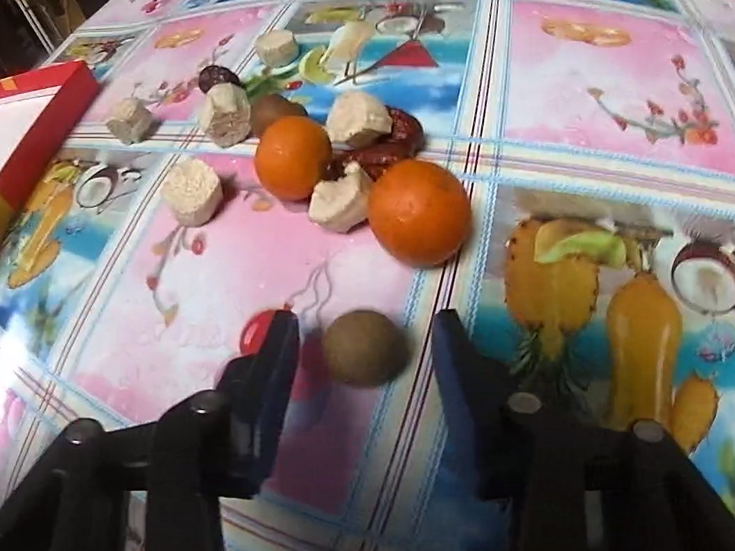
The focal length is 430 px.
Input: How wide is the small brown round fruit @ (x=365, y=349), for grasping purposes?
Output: ~0.024 m
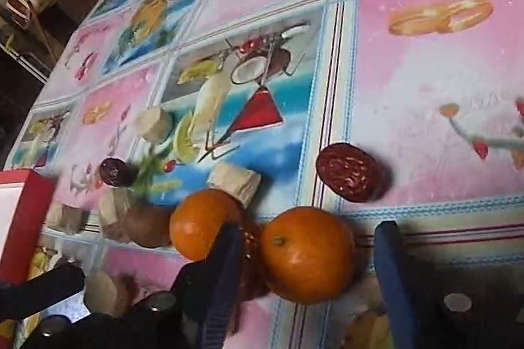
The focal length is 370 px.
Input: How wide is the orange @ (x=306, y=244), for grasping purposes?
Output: ~0.031 m
